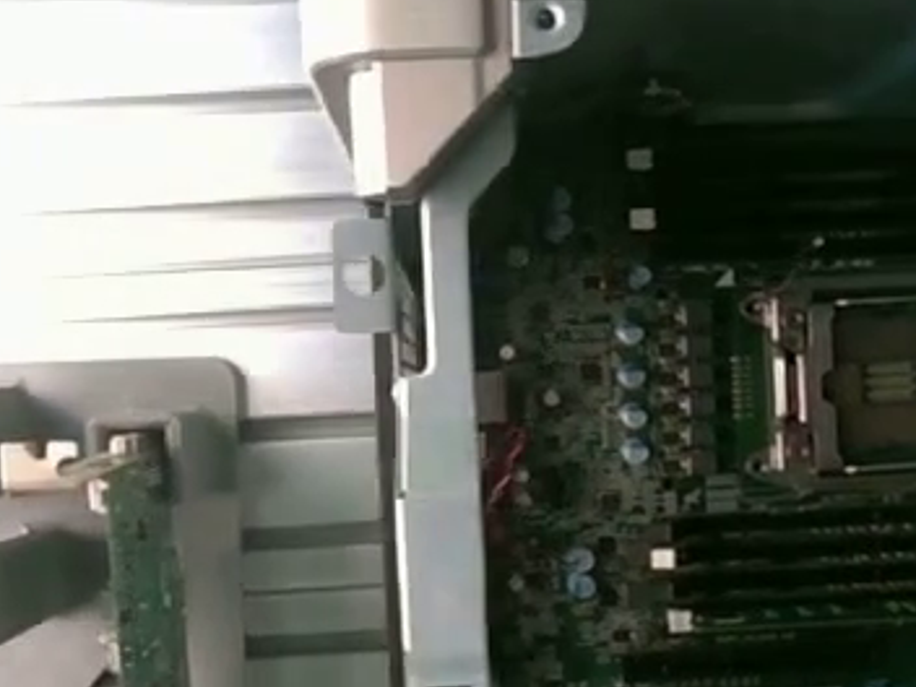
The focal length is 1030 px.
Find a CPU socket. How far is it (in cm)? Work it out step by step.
Location: (891, 363)
Edge pixels: (881, 275), (889, 473)
Apparent size = sqrt((889 - 881)^2 + (473 - 275)^2) = 198 px
Real size ≈ 6.9 cm
Distance = focal length * real size / apparent size = 1030 * 6.9 / 198 = 35.9 cm
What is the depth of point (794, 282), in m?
0.357
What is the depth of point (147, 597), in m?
0.314
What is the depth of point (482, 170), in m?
0.222
